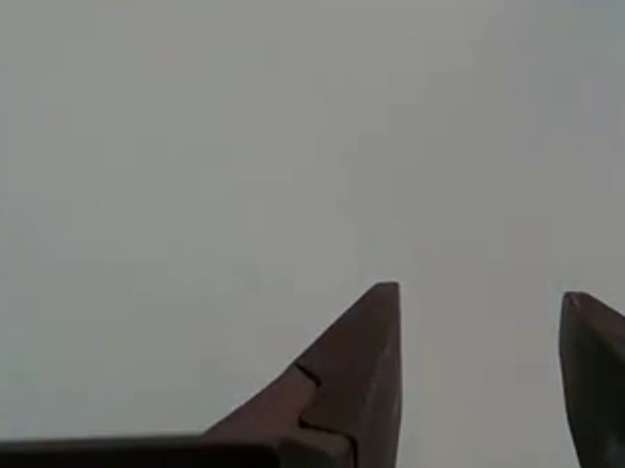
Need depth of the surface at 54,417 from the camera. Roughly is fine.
around 0.15 metres
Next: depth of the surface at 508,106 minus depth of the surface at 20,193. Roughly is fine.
around 0.04 metres
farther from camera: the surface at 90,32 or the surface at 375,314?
the surface at 90,32
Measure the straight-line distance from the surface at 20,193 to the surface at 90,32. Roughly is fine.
around 0.06 metres
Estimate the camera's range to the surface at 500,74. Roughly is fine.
around 0.22 metres
